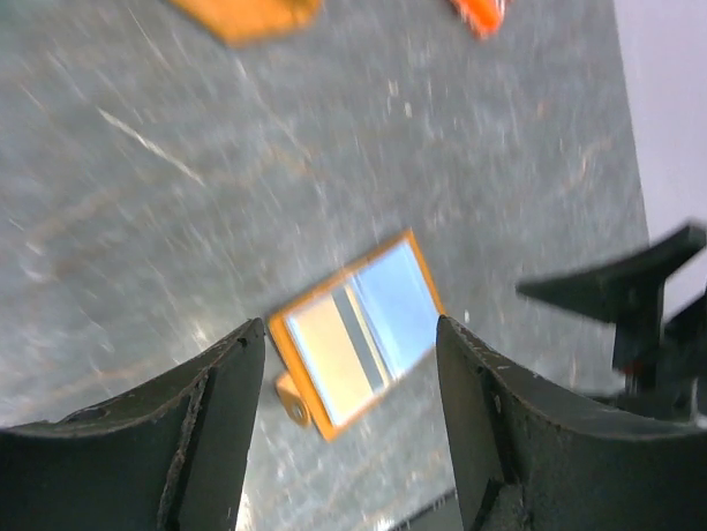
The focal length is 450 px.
lens-to-pixel <198, 45> distance: 12.0 inches.
pixel <127, 84> to pixel <495, 98> straight line: 14.9 inches.
pixel <495, 98> depth estimate: 19.7 inches.
depth order pixel <127, 84> vs pixel <373, 371> - farther: Pixel <373, 371>.
